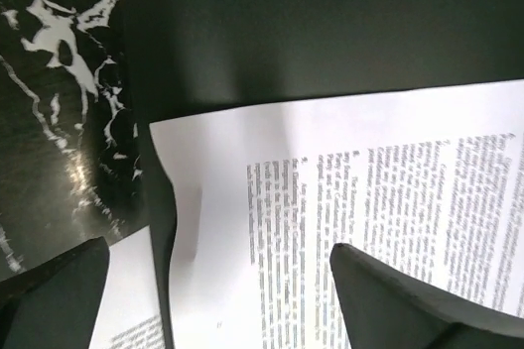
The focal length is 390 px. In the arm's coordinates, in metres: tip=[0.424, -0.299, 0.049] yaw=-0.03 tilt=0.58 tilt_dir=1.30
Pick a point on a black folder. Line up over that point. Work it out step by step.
Black folder: at (215, 44)
Where the gripper would land: (210, 219)
Gap right in the picture ≈ 0.002 m
Gap up in the picture ≈ 0.078 m
Picture right, in the arm's axes = (cos(yaw), sin(yaw)) = (cos(-0.03), sin(-0.03)) = (1.000, -0.030)
Picture up, in the arm's axes = (-sin(yaw), cos(yaw)) = (0.030, 1.000)
Move = gap right × picture right + gap up × picture up = 0.002 × (1.000, -0.030) + 0.078 × (0.030, 1.000) = (0.004, 0.078) m
Target = tip + move = (0.424, -0.299) + (0.004, 0.078) = (0.428, -0.221) m
Length of the move = √(0.004² + 0.078²) = 0.078 m
Lined up before moving (within 0.02 m)? 0.078 ≥ 0.02, so no
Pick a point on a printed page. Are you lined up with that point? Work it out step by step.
Printed page: at (425, 177)
Where the gripper would land: (210, 219)
Gap right in the picture ≈ 0.106 m
Gap up in the picture ≈ 0.019 m
Picture right, in the arm's axes = (cos(yaw), sin(yaw)) = (cos(-0.03), sin(-0.03)) = (1.000, -0.030)
Picture up, in the arm's axes = (-sin(yaw), cos(yaw)) = (0.030, 1.000)
Move = gap right × picture right + gap up × picture up = 0.106 × (1.000, -0.030) + 0.019 × (0.030, 1.000) = (0.107, 0.016) m
Target = tip + move = (0.424, -0.299) + (0.107, 0.016) = (0.531, -0.283) m
Length of the move = √(0.107² + 0.016²) = 0.108 m
Lined up (within 0.02 m)? 0.108 ≥ 0.02, so no
